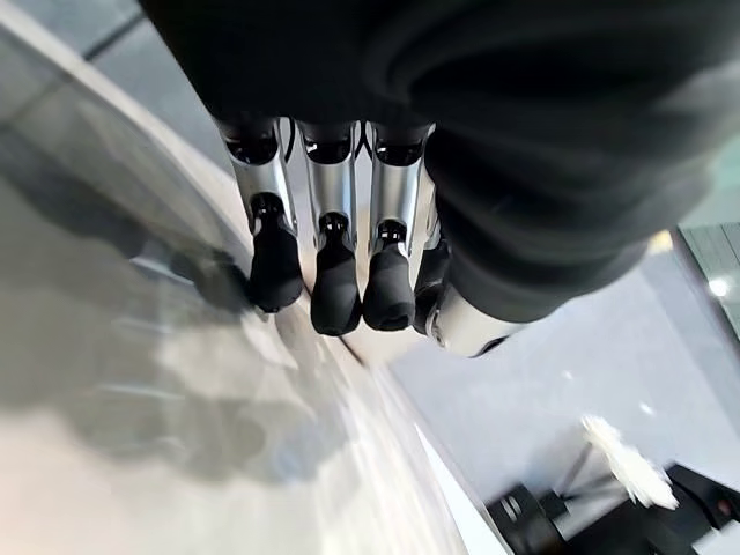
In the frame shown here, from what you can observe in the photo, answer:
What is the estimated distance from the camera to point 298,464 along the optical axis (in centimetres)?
9.0

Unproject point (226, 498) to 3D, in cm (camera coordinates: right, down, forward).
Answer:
(-2.6, 3.5, 6.3)

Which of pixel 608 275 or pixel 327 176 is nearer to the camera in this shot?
pixel 608 275

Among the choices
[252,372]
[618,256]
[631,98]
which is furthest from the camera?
[252,372]

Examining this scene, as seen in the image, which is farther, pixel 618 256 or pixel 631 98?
pixel 618 256

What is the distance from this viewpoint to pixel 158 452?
5.6cm

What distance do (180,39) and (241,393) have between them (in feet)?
0.232

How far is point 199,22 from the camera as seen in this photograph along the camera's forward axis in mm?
57

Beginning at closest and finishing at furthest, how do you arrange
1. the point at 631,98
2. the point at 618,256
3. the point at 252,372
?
1. the point at 631,98
2. the point at 618,256
3. the point at 252,372

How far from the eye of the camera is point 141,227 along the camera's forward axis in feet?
0.309

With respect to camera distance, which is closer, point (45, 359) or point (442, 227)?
point (45, 359)

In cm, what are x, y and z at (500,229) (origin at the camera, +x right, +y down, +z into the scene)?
(2.2, -1.2, 6.5)

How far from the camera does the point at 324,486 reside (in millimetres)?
94

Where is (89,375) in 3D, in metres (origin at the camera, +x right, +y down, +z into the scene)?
(-0.042, 0.011, 0.053)

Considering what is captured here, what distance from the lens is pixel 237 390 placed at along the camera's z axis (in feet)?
0.282

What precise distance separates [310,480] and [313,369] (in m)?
0.059

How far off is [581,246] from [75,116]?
12.1 centimetres

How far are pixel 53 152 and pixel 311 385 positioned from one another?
9.5cm

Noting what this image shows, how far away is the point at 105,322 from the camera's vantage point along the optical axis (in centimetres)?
6.2

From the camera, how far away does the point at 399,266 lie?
13.0 centimetres

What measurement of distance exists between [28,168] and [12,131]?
16 mm

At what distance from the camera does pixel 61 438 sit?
0.045 meters

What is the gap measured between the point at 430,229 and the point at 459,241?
71mm
